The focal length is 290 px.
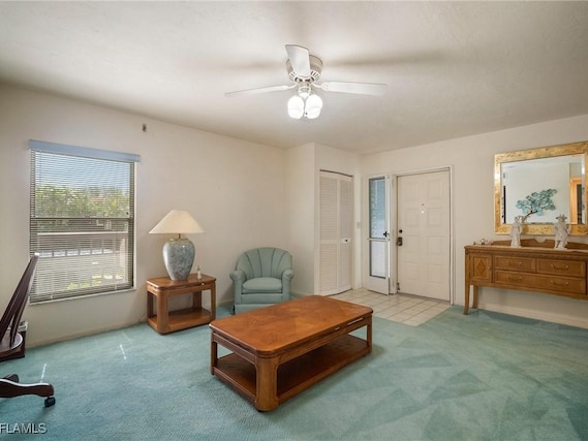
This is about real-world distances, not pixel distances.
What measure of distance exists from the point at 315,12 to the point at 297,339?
2.07 metres

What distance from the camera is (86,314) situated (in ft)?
10.4

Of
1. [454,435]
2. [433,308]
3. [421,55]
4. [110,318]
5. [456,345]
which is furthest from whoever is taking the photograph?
[433,308]

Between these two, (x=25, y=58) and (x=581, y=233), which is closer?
(x=25, y=58)

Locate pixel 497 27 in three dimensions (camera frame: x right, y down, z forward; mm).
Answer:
(1293, -1224, 1795)

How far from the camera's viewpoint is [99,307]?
3250 mm

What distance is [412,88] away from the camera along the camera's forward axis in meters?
2.62

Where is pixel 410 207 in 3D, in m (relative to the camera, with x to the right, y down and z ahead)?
(1.94, -0.22, 4.76)

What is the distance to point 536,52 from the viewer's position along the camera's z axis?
2.02 m

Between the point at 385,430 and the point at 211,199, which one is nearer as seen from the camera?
the point at 385,430

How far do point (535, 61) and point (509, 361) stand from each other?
2436 mm

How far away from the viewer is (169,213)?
3.40 meters

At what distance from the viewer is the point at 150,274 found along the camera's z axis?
11.7ft

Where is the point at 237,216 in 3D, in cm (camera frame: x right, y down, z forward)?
(-84, -6, 440)

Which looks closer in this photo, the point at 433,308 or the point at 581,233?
the point at 581,233

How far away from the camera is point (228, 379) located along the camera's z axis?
83.6 inches

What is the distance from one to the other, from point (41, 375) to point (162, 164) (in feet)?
7.65

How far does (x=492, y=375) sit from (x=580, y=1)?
2.52m

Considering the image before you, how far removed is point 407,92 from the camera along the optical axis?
8.88ft

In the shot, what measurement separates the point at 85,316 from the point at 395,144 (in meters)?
4.59

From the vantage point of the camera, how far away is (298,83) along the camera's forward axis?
222 cm

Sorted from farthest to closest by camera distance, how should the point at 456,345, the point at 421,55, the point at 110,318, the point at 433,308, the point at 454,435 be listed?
1. the point at 433,308
2. the point at 110,318
3. the point at 456,345
4. the point at 421,55
5. the point at 454,435

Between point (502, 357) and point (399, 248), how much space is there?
2521mm
